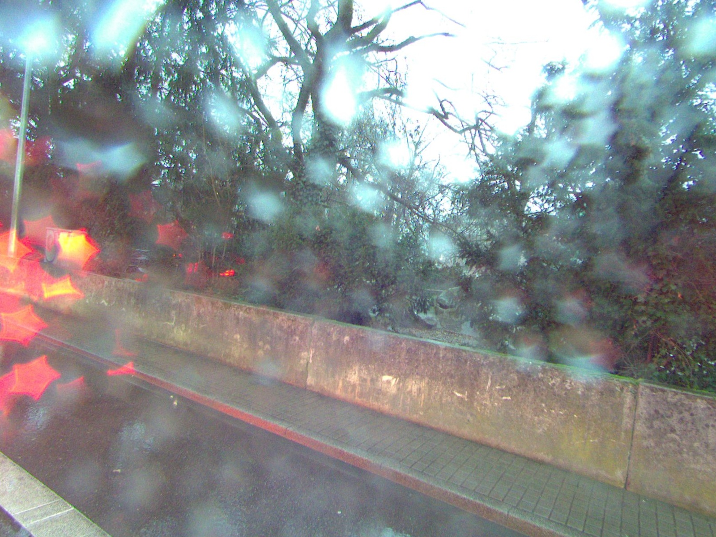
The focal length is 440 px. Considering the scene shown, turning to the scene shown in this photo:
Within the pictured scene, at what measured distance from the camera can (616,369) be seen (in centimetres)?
507

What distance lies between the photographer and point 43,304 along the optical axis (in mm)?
8840

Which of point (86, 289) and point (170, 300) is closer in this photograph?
point (170, 300)

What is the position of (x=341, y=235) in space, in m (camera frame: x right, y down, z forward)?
(-0.22, -0.45, 6.26)

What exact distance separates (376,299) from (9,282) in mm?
8515

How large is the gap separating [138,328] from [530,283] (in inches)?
229

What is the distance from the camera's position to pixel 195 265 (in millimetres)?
8513

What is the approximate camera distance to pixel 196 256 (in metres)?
8.65

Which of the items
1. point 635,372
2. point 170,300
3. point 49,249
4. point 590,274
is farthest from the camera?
point 49,249

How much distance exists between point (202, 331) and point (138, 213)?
5053mm

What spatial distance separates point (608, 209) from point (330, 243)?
3.63 meters

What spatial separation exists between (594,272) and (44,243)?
48.0 feet

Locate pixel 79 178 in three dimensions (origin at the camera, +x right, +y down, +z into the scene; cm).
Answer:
(-577, -180, 954)

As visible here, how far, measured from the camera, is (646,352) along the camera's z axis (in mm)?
5041

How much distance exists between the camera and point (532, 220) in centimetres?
569

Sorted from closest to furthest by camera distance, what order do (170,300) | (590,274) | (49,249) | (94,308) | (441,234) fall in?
(590,274)
(170,300)
(94,308)
(49,249)
(441,234)

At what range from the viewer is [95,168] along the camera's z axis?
9195 millimetres

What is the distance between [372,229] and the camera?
616cm

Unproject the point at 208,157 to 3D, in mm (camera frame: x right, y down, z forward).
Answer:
(-2808, -2016, 8568)

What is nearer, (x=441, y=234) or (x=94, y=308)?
(x=94, y=308)

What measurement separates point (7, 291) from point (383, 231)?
853 cm

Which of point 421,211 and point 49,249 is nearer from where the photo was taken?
point 49,249

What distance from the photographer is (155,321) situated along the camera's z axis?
6.75m
